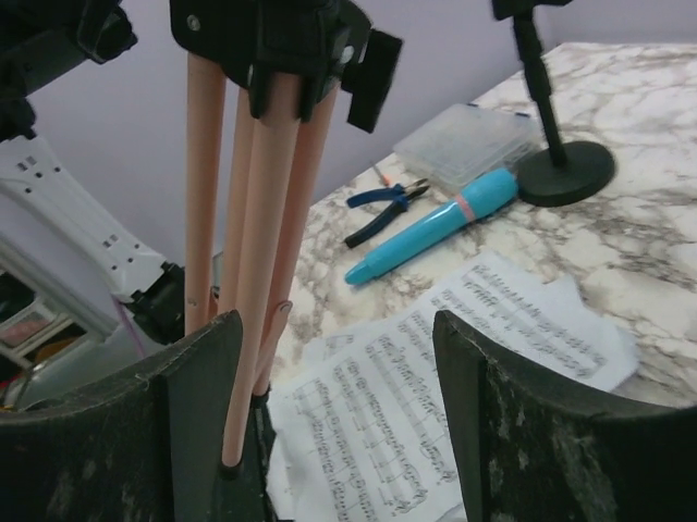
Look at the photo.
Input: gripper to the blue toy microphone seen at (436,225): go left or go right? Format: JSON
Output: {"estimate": "right"}
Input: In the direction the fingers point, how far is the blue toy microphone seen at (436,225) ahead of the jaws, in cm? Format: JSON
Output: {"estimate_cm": 28.7}
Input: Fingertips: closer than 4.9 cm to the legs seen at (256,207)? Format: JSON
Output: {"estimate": false}
